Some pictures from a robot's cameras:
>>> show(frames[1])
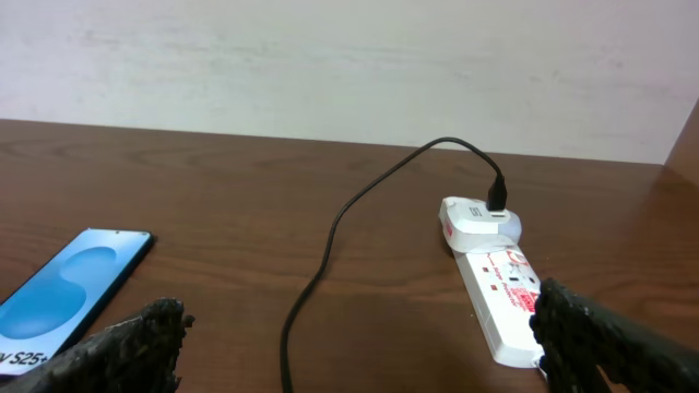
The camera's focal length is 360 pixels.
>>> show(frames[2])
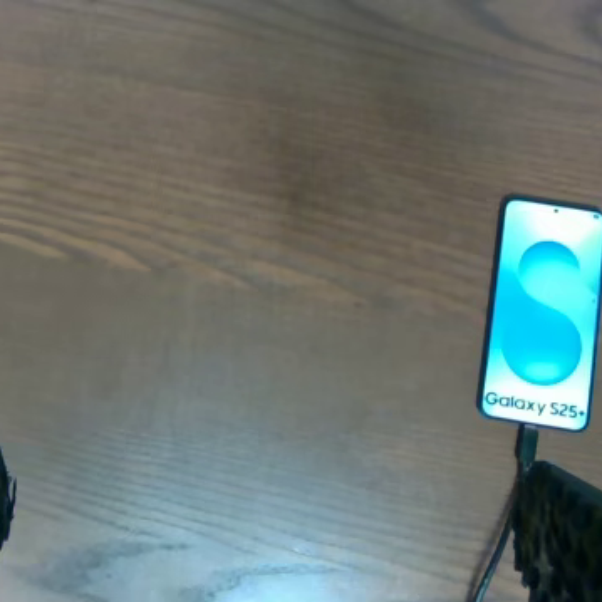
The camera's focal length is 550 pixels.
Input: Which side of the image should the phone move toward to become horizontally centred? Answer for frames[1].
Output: right
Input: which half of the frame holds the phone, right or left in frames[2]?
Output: right
